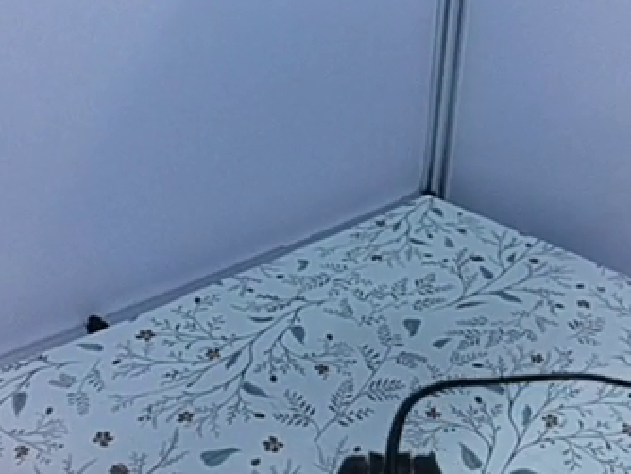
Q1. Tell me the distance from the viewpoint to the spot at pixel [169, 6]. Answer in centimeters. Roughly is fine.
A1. 59 centimeters

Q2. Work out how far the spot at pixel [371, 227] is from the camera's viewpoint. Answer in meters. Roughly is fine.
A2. 0.85 meters

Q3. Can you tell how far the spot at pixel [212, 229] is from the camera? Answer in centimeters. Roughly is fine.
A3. 74 centimeters

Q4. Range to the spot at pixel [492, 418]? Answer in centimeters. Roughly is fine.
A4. 54 centimeters

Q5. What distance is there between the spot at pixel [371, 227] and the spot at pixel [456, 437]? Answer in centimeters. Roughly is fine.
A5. 38 centimeters

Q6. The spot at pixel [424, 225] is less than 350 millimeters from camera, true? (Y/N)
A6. N

